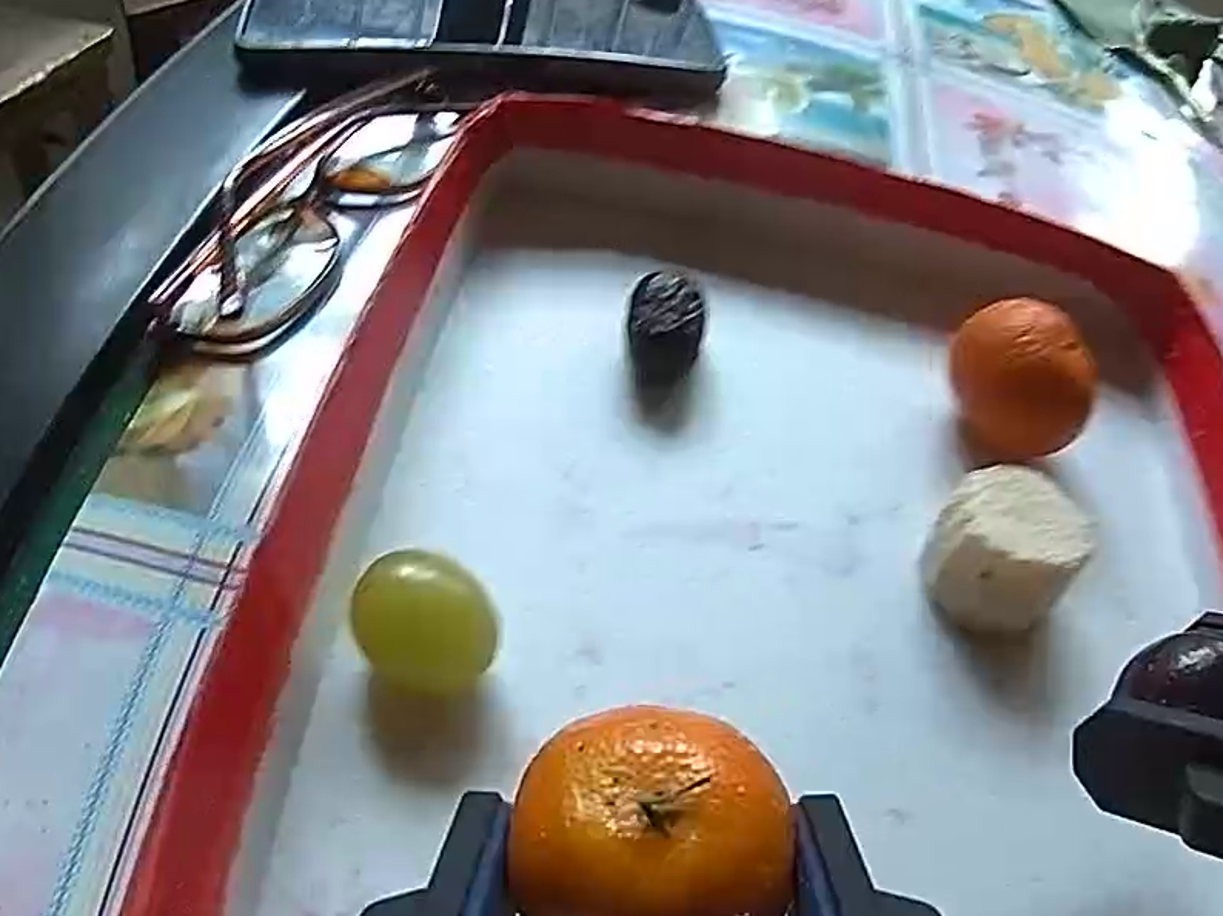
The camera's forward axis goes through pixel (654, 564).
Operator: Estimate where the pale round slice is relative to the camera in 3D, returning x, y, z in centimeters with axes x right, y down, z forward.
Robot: (6.8, -0.6, 17.2)
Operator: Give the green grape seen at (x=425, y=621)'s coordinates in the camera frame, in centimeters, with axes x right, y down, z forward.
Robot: (-3.6, 0.7, 14.9)
